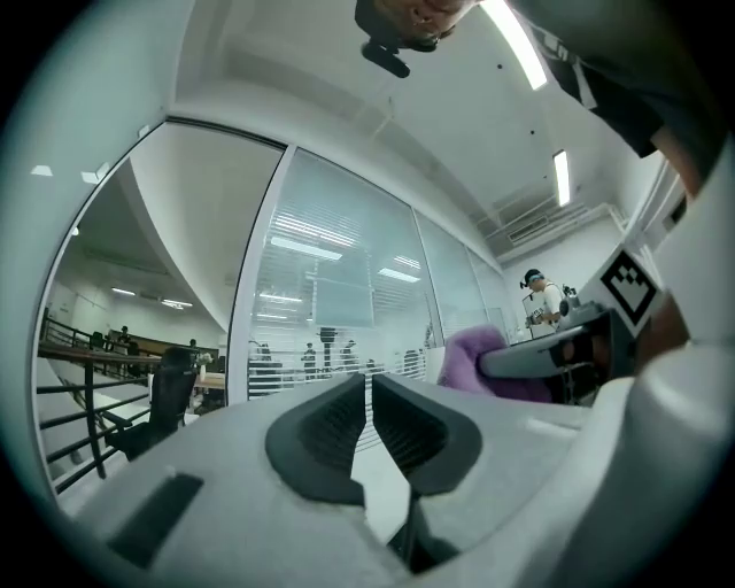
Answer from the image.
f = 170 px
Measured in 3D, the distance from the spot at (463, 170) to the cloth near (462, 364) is 289 centimeters.
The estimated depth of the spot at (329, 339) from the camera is 66 centimeters.
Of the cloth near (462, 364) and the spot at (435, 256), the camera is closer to the cloth near (462, 364).
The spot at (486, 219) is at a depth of 288 centimeters.
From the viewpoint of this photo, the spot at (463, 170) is 200 centimeters away.
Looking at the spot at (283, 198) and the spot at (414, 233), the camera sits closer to the spot at (283, 198).
